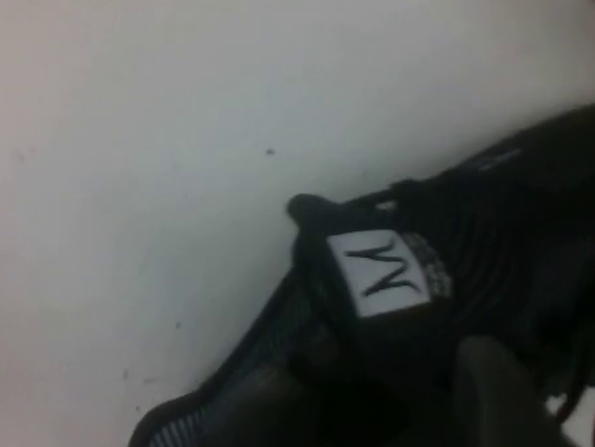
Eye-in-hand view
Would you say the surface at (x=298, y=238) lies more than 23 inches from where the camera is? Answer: nope
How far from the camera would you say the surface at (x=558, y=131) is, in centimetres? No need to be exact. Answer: The camera is 37 centimetres from the surface at (x=558, y=131).
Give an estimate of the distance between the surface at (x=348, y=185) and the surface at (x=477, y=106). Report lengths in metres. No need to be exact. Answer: I'd say 0.07 metres.
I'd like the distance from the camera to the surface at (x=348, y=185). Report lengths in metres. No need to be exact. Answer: I'd estimate 0.38 metres.
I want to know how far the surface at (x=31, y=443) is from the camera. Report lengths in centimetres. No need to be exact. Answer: About 34 centimetres from the camera.
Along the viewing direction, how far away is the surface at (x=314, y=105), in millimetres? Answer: About 402 millimetres from the camera.
